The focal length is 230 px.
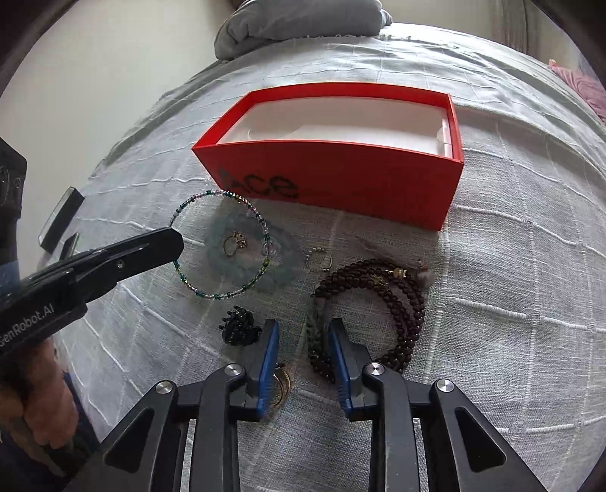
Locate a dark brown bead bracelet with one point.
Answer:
[402,303]

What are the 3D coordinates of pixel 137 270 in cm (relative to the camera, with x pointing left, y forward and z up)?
(8.0, 9.2, -0.2)

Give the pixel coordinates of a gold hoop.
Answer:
(282,384)

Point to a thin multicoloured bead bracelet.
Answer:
(262,223)

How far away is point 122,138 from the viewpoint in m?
0.469

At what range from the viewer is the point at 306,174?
133 millimetres

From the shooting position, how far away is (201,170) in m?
0.230

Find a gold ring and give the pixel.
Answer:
(231,244)

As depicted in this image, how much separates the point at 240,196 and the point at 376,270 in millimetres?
127

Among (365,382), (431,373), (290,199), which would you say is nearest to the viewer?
(365,382)

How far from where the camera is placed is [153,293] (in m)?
0.171

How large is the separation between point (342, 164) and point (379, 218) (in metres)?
0.047

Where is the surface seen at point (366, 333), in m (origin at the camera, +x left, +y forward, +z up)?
(-0.033, 0.118, -0.036)

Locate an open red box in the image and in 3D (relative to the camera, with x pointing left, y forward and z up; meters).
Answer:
(341, 189), at (-0.022, 0.135, 0.046)

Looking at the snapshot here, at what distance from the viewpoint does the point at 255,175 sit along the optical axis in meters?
0.151

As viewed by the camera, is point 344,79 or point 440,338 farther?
point 344,79

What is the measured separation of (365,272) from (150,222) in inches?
9.15

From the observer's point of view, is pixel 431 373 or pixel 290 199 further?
pixel 290 199

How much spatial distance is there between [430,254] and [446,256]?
0.41 inches

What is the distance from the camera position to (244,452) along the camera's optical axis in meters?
0.102

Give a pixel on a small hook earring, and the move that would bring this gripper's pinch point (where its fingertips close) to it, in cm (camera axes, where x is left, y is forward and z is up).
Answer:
[320,257], offset (-0.9, 1.3, 4.2)

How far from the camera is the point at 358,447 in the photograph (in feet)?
0.295

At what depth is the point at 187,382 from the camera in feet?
0.415
